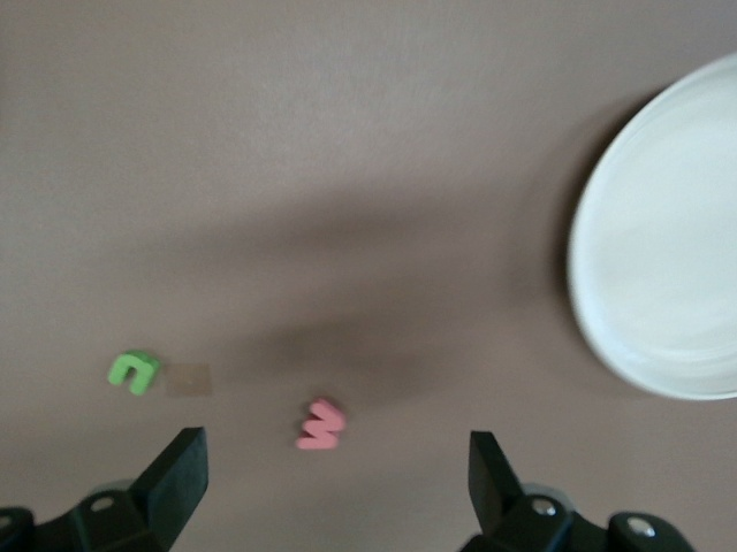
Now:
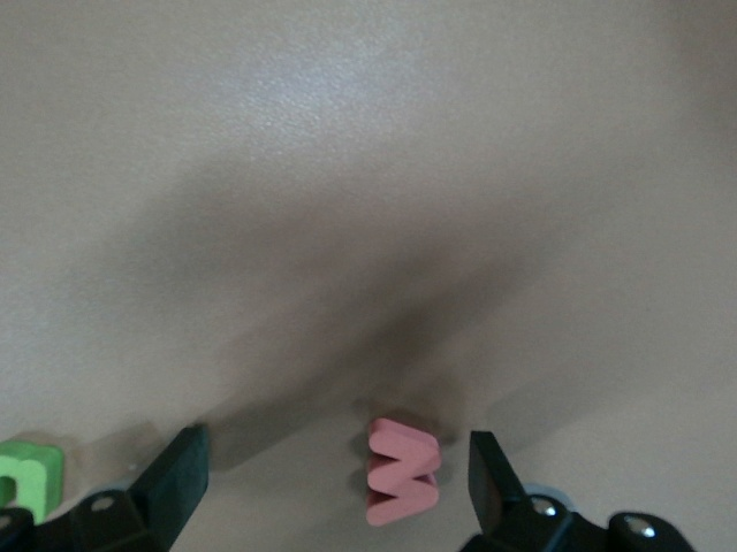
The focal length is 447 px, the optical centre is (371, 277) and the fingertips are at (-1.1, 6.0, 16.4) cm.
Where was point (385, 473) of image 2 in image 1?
[314, 425]
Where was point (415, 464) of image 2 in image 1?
[330, 424]
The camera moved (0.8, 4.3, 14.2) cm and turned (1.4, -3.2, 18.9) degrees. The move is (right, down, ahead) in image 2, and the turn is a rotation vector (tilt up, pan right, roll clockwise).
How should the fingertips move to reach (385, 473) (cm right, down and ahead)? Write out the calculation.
Match in image 1: (314, 425)
Lens distortion: small
With the camera's turn undone = (314, 425) rotated by (-1.4, 3.2, -18.9) degrees = (391, 443)
Disparity in y = 443 − 473 = -30 px
Pixels from centre = 443 − 277 = 166 px
Depth = (focal length × move down − pixels from centre × move ahead) / disparity = (447 × 4.3 − 166 × 14.2) / (-30) = (1922.1 − 2357.2) / (-30) = -435.1 / (-30) = 14.5 cm
Right of the camera = (x − centre x) × depth / focal length = (385 − 371) × 14.5 / 447 = 0.5 cm
Down from the camera = (y − centre y) × depth / focal length = (473 − 277) × 14.5 / 447 = 6.4 cm
From the fingertips = (right, down, depth) − fingertips = (0.5, 6.4, 14.5) − (-1.1, 6.0, 16.4) = (1.6, 0.4, -1.9) cm
Between the fingers? yes
